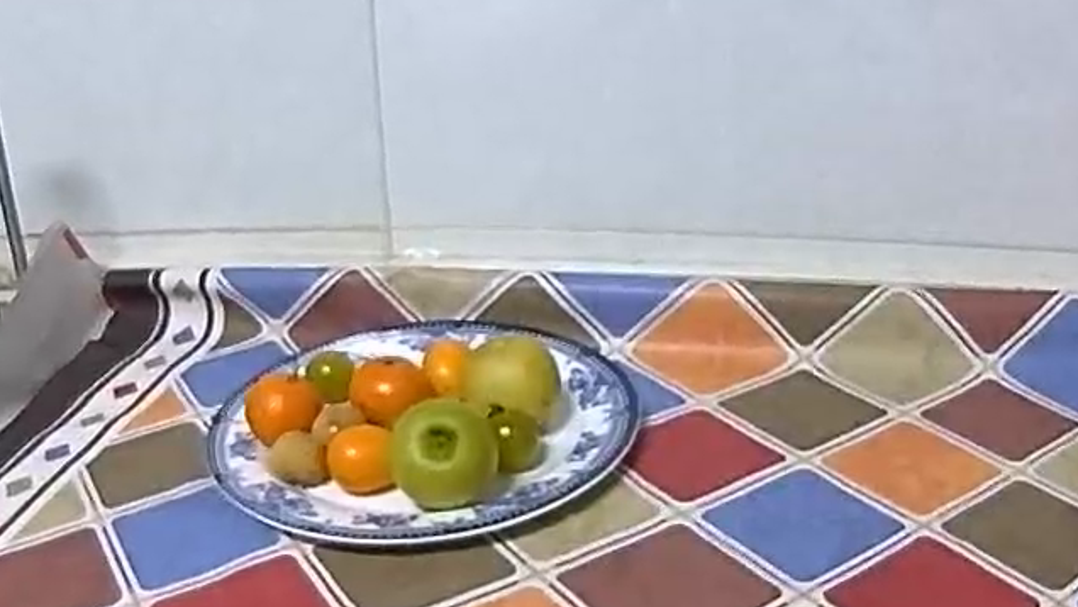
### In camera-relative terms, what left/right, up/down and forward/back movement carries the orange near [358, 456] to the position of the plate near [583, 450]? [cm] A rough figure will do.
10 cm right, then 0 cm up, then 2 cm forward.

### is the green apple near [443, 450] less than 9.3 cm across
Yes.

